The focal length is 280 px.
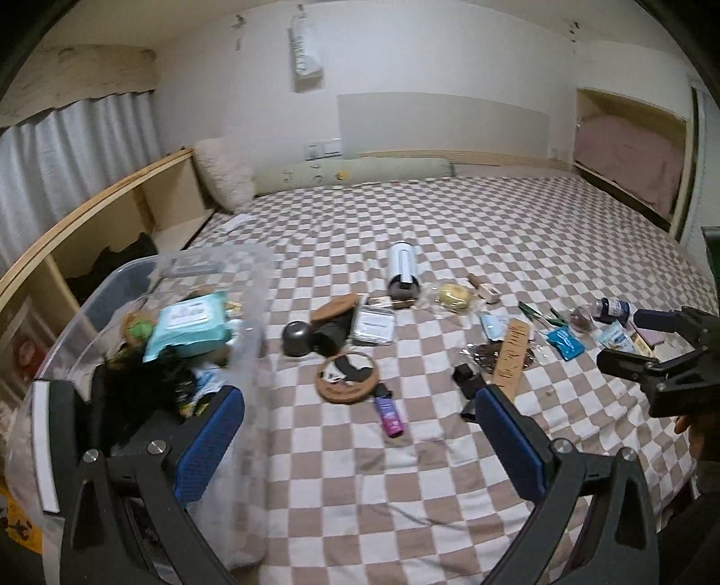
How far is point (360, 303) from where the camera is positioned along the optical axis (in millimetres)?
523

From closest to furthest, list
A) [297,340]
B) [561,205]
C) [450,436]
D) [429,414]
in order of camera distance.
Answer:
[450,436], [429,414], [297,340], [561,205]

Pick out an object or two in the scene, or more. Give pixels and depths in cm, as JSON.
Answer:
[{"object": "bin", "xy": [135, 324], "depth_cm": 27.9}, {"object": "checked bed", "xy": [450, 216], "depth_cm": 81.1}, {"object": "wipes pack", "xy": [189, 326], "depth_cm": 26.4}]

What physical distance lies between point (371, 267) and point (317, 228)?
0.926ft

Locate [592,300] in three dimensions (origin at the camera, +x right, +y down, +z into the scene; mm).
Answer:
(546, -18, 470)

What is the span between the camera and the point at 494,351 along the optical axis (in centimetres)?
40.0

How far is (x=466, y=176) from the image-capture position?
1.113m

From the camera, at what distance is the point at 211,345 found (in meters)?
0.260

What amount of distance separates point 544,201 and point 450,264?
717 millimetres

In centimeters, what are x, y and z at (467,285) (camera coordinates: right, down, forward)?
(23.3, -4.7, 55.1)

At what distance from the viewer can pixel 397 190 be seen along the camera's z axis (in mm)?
1020

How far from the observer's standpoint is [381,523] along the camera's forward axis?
23.6 cm

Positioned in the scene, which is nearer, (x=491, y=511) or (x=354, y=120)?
(x=491, y=511)

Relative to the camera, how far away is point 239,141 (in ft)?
3.416

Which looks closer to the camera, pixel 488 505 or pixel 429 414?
pixel 488 505

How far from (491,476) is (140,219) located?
1.279m

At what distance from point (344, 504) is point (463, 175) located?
4.293 feet

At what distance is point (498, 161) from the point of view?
1.184 meters
